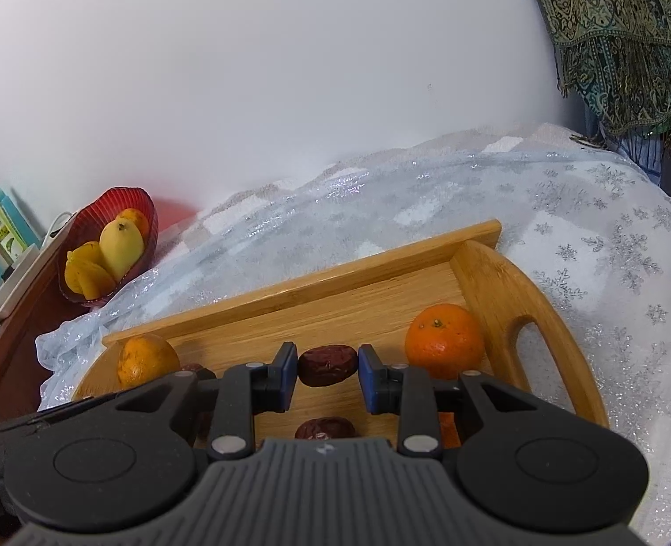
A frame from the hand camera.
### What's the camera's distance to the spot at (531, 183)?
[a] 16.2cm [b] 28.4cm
b

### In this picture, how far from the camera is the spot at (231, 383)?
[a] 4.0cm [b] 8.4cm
b

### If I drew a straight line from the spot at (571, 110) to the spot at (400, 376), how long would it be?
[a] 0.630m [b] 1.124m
a

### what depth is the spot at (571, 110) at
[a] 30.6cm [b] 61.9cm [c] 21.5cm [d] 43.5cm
d

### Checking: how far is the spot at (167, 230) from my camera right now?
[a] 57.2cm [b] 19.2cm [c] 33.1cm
a

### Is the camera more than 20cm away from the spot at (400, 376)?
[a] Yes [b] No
b

